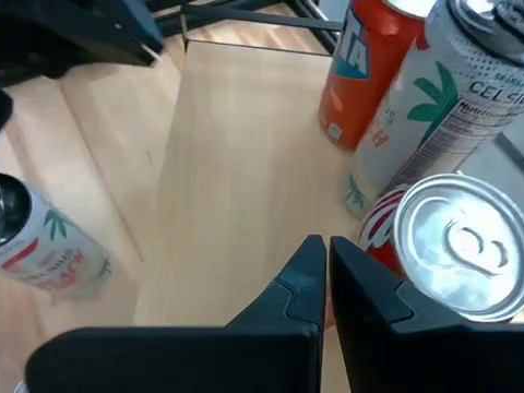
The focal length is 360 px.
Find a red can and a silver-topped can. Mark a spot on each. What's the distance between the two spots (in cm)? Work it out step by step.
Red can: pixel (383, 23), depth ≈ 18.2 cm
Silver-topped can: pixel (500, 48), depth ≈ 12.0 cm
Gap across the image ≈ 4.6 cm
Depth gap = 18.2 − 12.0 = 6.2 cm
Total distance = √(gap across the image² + depth gap²) = √(4.6² + 6.2²) = 7.7 cm
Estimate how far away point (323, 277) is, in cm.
7.6
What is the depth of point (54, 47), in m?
0.15
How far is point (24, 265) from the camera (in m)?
0.23
